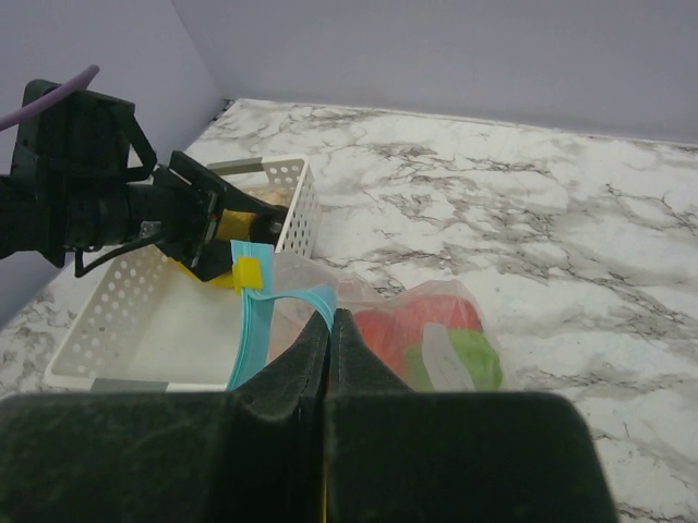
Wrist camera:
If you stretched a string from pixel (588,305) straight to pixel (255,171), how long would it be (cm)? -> About 39.1cm apart.
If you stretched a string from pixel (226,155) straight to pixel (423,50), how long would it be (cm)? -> About 34.6cm apart.
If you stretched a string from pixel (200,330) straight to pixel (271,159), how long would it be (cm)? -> About 21.8cm apart.
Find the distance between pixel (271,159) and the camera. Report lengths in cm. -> 51.7cm, roughly.
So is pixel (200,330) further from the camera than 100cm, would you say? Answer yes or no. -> no
